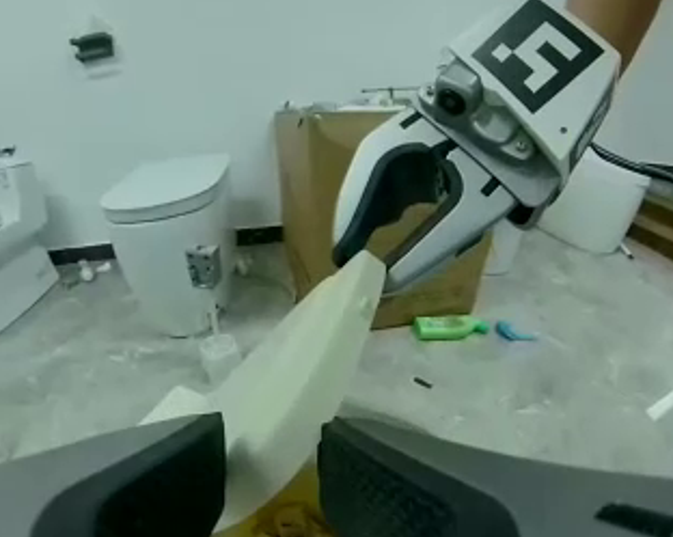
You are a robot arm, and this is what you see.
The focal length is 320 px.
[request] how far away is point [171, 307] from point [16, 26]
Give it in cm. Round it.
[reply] 169 centimetres
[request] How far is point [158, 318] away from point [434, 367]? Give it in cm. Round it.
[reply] 88 centimetres
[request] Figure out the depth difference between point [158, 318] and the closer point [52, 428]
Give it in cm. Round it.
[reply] 33 centimetres
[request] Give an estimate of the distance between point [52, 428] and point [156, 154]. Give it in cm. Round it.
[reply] 131 centimetres
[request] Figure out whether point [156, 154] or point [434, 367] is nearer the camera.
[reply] Point [434, 367]
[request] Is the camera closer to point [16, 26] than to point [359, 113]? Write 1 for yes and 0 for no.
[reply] 0
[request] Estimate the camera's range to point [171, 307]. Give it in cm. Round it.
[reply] 94 centimetres
